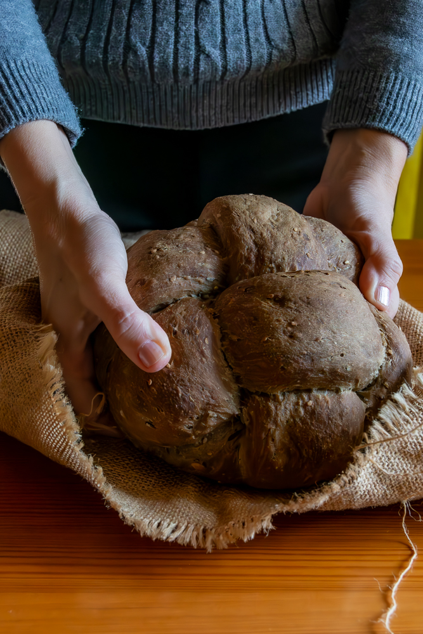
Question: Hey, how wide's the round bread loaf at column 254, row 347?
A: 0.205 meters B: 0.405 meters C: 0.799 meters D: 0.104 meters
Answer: A

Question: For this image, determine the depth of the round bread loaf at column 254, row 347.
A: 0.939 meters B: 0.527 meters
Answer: B

